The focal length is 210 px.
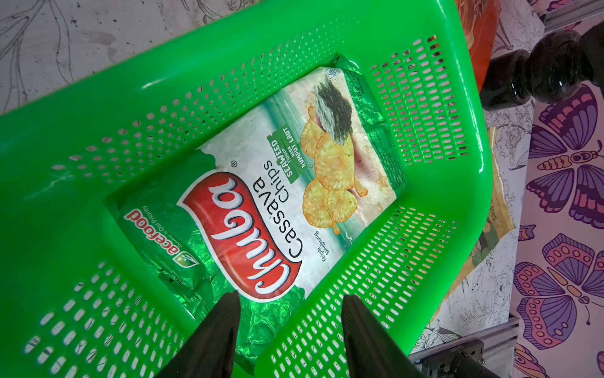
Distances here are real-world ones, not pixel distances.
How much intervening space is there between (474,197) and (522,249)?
0.50 meters

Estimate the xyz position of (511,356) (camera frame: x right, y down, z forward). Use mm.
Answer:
(529, 386, 512)

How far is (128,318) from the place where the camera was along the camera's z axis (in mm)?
151

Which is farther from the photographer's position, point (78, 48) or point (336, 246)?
point (336, 246)

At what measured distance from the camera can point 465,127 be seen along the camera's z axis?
0.22 m

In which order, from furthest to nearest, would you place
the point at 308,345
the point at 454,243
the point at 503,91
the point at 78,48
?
the point at 503,91, the point at 454,243, the point at 308,345, the point at 78,48

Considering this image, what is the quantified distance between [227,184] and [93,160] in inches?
3.40

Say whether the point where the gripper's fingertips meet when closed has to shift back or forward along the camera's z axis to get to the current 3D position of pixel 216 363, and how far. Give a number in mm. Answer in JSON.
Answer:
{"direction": "back", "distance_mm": 21}

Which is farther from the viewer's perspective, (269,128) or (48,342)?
(269,128)

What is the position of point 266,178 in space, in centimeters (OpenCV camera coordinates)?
(-2.5, -0.6, 20.0)

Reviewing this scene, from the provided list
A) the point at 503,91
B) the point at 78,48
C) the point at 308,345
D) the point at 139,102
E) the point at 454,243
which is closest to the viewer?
the point at 139,102

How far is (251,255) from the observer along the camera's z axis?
0.627ft

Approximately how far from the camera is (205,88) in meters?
0.12

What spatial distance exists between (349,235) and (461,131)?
16.1cm

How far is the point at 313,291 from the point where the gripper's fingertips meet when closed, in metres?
0.17

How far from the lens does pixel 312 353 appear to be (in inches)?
7.93

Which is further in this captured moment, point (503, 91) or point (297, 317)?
point (503, 91)

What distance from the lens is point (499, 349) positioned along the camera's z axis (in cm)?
48.2

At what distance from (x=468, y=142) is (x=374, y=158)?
9.6 centimetres

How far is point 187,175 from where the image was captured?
169mm

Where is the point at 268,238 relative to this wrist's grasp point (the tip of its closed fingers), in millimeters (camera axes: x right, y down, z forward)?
(-22, -4, 104)

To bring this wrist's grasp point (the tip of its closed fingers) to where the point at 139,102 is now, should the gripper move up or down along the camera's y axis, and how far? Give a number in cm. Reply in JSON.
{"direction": "up", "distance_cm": 8.7}

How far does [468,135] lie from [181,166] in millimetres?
282

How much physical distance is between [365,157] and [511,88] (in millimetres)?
319

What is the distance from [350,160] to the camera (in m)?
0.26

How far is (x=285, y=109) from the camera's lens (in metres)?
0.21

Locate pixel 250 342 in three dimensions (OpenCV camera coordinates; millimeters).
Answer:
(-41, 145, 208)
